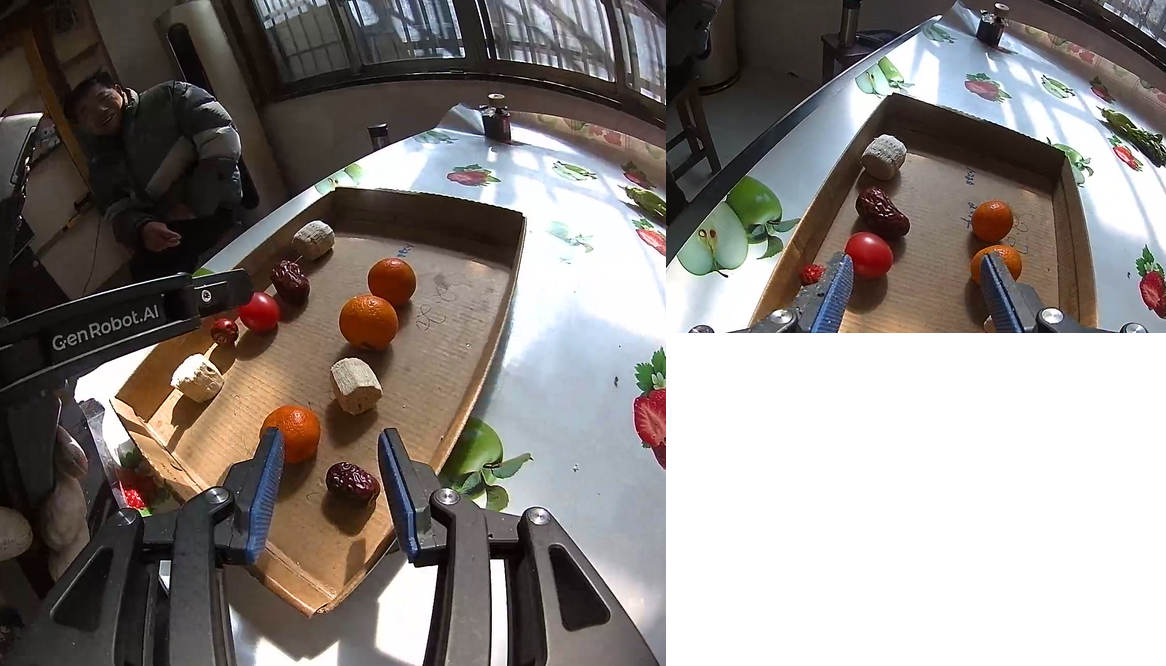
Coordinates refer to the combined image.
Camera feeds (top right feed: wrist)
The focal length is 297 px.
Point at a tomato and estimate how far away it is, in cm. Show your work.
Location: (869, 254)
Endpoints: (859, 232), (881, 278)
Apparent span = √((881 - 859)² + (278 - 232)²) = 51 px
True span ≈ 3.3 cm
Distance from the camera = focal length · true span / apparent span = 297 · 3.3 / 51 = 19.2 cm
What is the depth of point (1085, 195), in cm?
30.7
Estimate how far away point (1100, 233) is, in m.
0.270
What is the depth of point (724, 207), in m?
0.180
